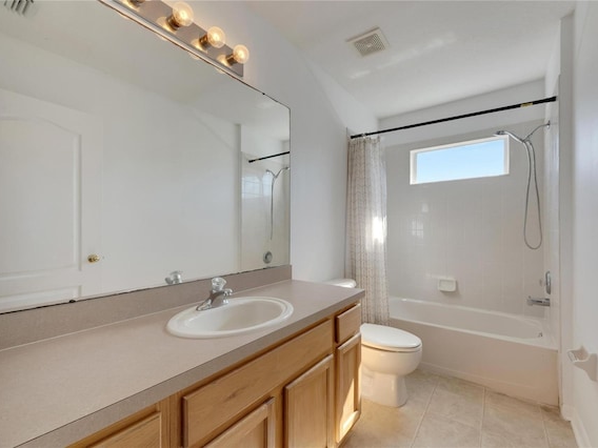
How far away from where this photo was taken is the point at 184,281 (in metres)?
1.31

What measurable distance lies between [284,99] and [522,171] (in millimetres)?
2292

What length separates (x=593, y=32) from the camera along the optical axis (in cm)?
117

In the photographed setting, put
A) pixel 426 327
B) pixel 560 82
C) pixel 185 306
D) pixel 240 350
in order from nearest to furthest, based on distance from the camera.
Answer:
pixel 240 350 → pixel 185 306 → pixel 560 82 → pixel 426 327

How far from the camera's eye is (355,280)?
8.22 ft

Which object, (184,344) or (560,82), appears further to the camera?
(560,82)

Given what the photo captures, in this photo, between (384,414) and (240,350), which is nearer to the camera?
(240,350)

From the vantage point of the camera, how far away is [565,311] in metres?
1.67

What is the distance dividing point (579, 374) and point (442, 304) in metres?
1.33

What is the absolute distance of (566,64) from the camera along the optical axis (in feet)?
5.47

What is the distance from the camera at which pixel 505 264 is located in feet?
8.21

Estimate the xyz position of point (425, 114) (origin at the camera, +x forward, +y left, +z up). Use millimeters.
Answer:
(2942, -1413, 1218)

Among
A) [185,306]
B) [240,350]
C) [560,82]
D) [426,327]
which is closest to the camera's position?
[240,350]

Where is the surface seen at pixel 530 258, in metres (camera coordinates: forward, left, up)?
(2.39, -2.13, -0.32)

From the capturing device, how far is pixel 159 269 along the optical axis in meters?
1.23

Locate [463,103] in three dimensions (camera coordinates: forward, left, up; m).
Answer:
(2.72, -1.71, 1.24)

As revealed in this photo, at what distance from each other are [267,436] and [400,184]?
2.79 meters

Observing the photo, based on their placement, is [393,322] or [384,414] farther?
[393,322]

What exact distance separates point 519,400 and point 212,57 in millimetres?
2944

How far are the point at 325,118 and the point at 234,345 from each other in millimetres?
2023

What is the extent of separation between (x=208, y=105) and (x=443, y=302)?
284 cm

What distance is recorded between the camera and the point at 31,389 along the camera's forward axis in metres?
0.65

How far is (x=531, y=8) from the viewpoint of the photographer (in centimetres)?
160
